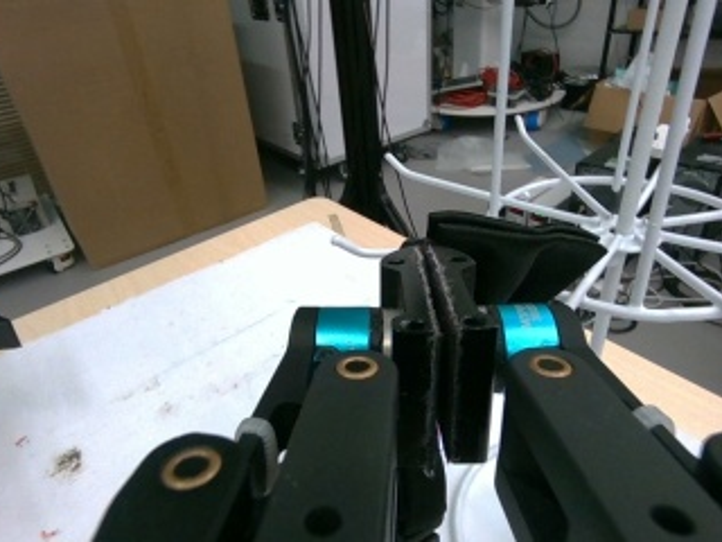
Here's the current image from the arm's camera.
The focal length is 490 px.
Q: How far into the scene is the surface at 1,172, counting from the camera?
A: 210.4 centimeters
Q: Can you tell how far the surface at 506,272 is from the camera?
A: 16.6 centimeters
Q: Which is more close to camera, the surface at 411,39 or the strap at 508,258?
A: the strap at 508,258
Q: From where this photo was taken, how far away is the surface at 68,430?
A: 38.8 centimeters
Q: quick q: the surface at 186,455 under 2.4 centimeters from the cam? (Y/N)
A: N
Q: From where this photo was taken, how far away is the surface at 62,172?
A: 166.9 centimeters
